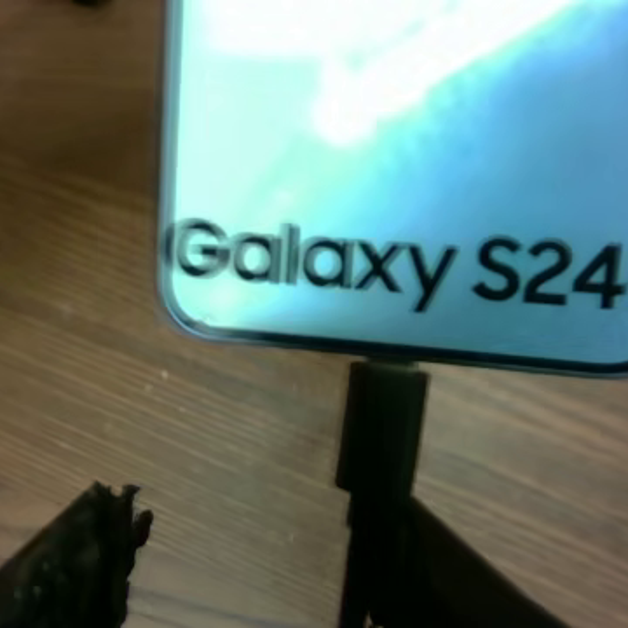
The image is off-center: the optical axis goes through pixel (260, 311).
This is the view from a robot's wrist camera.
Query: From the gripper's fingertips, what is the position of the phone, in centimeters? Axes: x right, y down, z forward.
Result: [2.5, -5.6, -1.7]
